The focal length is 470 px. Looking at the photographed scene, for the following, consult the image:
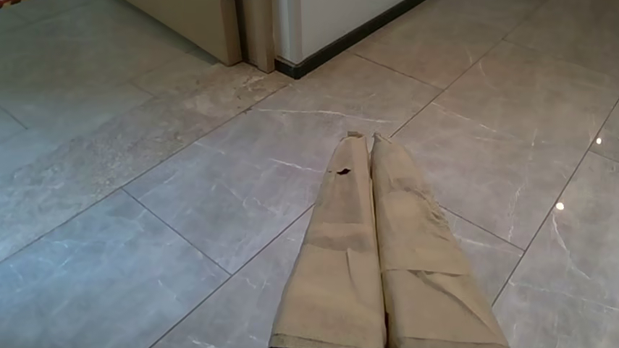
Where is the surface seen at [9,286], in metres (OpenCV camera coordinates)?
(-0.559, 0.211, 0.888)

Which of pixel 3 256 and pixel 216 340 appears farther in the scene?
pixel 3 256

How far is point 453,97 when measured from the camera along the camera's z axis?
1.33 m

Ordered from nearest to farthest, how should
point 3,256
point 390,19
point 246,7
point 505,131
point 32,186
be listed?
1. point 3,256
2. point 32,186
3. point 505,131
4. point 246,7
5. point 390,19

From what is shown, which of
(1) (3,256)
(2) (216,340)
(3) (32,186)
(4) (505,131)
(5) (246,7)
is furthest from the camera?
(5) (246,7)

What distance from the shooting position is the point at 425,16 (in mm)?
1727

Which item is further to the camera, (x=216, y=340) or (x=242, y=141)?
(x=242, y=141)

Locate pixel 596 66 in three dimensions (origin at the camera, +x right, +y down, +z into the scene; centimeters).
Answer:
(91.1, -34.2, 145.5)

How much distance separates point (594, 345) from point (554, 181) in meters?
0.41

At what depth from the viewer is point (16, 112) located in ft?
4.30

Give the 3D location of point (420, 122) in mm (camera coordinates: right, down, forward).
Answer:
(296, -138, 1249)

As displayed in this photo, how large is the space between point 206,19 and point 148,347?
979mm

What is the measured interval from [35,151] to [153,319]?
2.038 feet

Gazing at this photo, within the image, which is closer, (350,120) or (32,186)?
(32,186)

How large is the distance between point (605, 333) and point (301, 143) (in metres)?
0.75

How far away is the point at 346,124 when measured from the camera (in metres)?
1.23

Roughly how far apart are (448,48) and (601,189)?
697 mm

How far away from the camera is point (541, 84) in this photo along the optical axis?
1.38 meters

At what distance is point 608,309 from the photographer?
83.1cm

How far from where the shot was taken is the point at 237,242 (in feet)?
3.15

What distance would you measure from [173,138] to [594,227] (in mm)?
999

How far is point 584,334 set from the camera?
79.8 cm

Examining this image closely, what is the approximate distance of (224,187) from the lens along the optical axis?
107.8 centimetres
